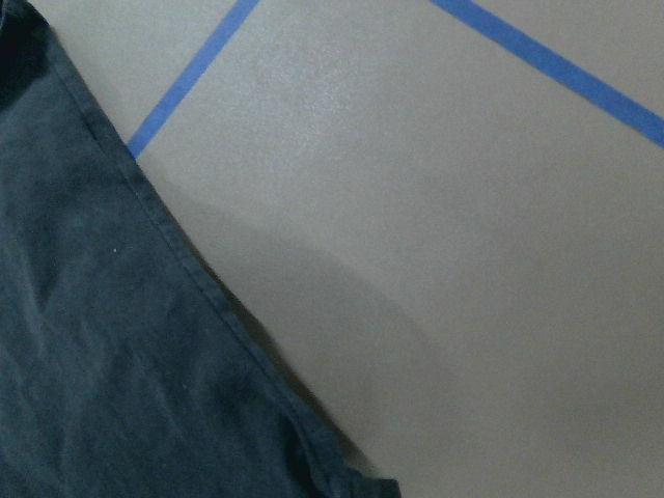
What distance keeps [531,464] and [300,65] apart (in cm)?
19.7

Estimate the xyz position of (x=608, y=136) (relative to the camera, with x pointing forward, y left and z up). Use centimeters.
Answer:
(19.1, -11.0, 4.4)

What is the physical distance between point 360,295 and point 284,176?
0.07m

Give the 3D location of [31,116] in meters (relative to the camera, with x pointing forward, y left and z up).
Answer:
(0.245, 0.155, 0.067)

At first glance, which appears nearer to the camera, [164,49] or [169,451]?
[169,451]

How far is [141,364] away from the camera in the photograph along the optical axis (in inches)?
7.99

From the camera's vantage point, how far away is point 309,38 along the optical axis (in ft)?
0.75

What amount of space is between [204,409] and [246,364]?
2.5 cm

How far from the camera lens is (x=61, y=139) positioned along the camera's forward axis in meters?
0.24

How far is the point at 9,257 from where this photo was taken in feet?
0.74

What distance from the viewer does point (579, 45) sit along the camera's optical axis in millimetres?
198

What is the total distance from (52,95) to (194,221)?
10.4 cm

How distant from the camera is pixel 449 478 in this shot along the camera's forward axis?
18.8cm

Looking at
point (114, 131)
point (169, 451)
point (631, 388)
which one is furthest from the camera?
point (114, 131)

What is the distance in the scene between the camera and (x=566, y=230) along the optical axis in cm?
19.0

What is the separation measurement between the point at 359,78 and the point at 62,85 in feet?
0.51

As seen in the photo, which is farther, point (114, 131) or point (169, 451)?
point (114, 131)

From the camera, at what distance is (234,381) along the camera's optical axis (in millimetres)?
197

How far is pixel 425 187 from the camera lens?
206 millimetres

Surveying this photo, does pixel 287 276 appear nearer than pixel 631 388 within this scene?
No

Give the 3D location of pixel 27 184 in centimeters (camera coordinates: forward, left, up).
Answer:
(23.1, 14.8, 3.1)

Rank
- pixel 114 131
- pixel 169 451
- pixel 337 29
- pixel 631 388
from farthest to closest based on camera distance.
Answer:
pixel 114 131
pixel 337 29
pixel 169 451
pixel 631 388

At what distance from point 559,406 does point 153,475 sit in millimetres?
169
